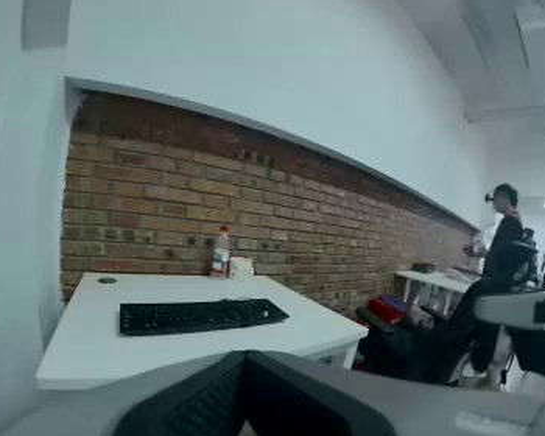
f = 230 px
Along the camera's viewing axis, the spot at pixel (355,243) is 155 centimeters out.
The spot at pixel (310,290) lies at a distance from the spot at pixel (309,221) of about 41 centimeters.
Measured from the camera, the spot at pixel (310,290) is 135 centimeters away.
From the lens, the spot at pixel (391,139) is about 146 centimeters away.
The spot at pixel (436,246) is at a depth of 248 centimeters.
